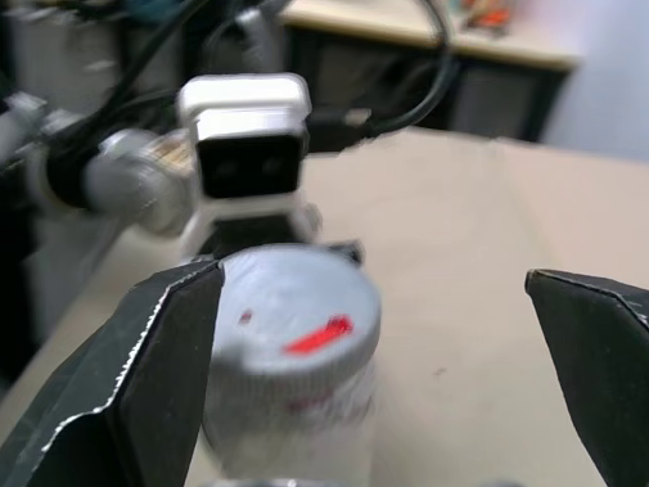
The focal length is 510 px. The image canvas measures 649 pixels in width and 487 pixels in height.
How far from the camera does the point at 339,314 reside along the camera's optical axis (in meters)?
0.131

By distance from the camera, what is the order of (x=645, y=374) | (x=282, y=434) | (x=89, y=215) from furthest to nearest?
(x=89, y=215) > (x=282, y=434) > (x=645, y=374)

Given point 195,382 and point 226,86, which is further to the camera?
point 226,86

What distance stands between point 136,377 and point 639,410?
67mm

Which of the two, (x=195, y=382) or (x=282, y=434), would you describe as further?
(x=282, y=434)

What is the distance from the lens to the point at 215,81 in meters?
0.204

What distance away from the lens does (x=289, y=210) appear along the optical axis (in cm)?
22.2

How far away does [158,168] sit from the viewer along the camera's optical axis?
30.7 cm

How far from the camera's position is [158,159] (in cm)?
30.8

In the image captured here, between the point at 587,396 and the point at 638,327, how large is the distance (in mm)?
18

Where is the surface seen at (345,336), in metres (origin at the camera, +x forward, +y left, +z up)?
(0.126, -0.005, -0.023)

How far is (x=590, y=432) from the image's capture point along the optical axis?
0.081 m

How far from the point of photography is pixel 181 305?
7.7 centimetres

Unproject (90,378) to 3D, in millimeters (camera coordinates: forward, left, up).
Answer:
(62, 28, -16)

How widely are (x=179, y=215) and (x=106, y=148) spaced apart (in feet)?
0.202

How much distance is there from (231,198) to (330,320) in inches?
3.76

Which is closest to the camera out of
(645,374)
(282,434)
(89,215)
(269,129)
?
(645,374)

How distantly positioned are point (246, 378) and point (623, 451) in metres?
0.077

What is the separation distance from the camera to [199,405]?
86 millimetres

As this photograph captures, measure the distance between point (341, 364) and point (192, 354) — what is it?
0.050 m

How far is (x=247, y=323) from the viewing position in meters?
0.127

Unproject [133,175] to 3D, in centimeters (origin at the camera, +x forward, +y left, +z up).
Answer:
(31.2, 11.7, 4.2)

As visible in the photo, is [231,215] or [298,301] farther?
[231,215]
